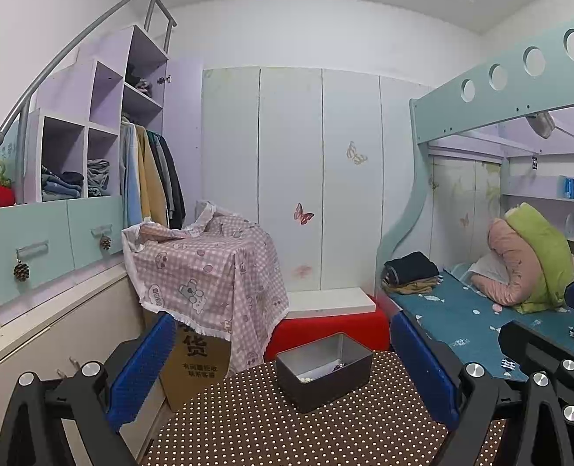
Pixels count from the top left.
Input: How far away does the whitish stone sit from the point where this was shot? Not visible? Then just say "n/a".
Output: n/a
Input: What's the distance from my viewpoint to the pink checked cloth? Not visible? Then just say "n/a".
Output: 91.3 cm.
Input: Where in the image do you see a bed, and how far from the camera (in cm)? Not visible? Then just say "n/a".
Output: (x=480, y=317), 106.9 cm
